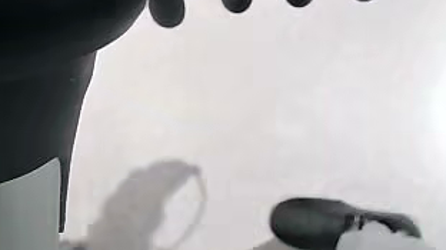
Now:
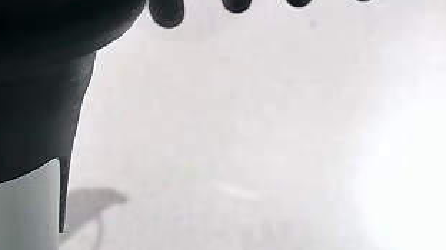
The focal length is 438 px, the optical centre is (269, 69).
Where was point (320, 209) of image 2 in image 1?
[376, 144]
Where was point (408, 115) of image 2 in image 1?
out of view
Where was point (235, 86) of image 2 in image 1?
[284, 36]
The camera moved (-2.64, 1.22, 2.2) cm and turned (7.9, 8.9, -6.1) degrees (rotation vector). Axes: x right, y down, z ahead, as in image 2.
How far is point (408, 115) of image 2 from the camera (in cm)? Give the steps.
In image 1: out of view, so can't triangulate
Depth ≈ 52.6 cm
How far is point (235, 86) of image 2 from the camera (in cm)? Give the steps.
In image 1: (284, 36)
Lens distortion: small
Without the rotation = (284, 36) rotated by (-7.9, -8.9, 6.1) degrees = (216, 95)
Shift in x = 216 - 235 = -19 px
Pixels from centre = 216 - 269 = -53 px
Depth = (focal length * move right - pixels from centre * move ahead) / shift = (438 * (-2.64) - (-53) * 2.2) / (-19) = (-1156.32 - (-116.6)) / (-19) = -1039.72 / (-19) = 54.7 cm
